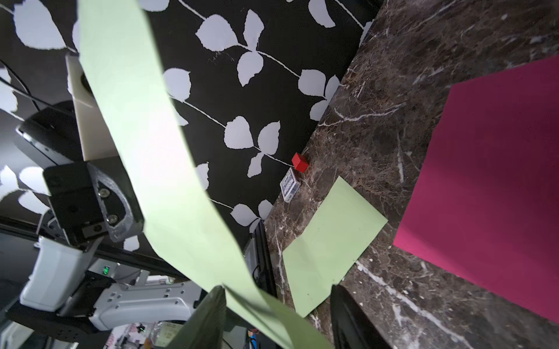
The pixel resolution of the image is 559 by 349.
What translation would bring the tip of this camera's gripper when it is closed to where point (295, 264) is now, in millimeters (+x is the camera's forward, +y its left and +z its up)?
(316, -39, -116)

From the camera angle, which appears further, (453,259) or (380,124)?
(380,124)

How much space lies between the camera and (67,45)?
470 millimetres

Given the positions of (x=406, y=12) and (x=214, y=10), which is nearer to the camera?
(x=406, y=12)

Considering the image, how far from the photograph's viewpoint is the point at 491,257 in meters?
0.17

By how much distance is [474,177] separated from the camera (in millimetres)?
198

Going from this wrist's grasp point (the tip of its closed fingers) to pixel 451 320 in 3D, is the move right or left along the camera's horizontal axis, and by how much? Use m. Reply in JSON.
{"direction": "right", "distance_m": 0.155}

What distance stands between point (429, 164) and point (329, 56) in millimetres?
467

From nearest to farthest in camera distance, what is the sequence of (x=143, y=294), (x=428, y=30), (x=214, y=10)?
(x=428, y=30) → (x=143, y=294) → (x=214, y=10)

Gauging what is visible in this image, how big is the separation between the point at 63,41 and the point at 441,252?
81.8 centimetres

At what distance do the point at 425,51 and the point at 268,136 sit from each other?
16.36 inches

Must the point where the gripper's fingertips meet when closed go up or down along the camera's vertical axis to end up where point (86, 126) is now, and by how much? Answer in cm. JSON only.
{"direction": "up", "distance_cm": 8.9}

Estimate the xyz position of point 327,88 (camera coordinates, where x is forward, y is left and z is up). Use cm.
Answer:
(60.9, -15.7, 26.4)

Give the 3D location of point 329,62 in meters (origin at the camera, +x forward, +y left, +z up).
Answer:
(0.585, -0.158, 0.327)

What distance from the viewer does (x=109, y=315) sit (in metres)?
0.35

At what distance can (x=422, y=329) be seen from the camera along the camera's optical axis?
0.19m

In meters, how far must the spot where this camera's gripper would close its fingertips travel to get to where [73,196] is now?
0.17

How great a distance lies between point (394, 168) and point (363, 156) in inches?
2.99

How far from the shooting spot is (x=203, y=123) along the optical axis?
1.919 ft

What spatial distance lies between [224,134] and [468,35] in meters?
0.54

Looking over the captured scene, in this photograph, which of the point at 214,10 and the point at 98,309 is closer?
the point at 98,309

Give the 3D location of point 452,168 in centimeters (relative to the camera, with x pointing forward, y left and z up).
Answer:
(21.9, -19.8, 1.1)

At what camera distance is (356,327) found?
0.215 feet

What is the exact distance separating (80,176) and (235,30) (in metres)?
0.52

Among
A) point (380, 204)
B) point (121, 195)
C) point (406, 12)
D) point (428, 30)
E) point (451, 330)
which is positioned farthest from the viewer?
point (406, 12)

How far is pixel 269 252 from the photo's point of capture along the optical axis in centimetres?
54.7

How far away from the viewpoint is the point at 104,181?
15.0 cm
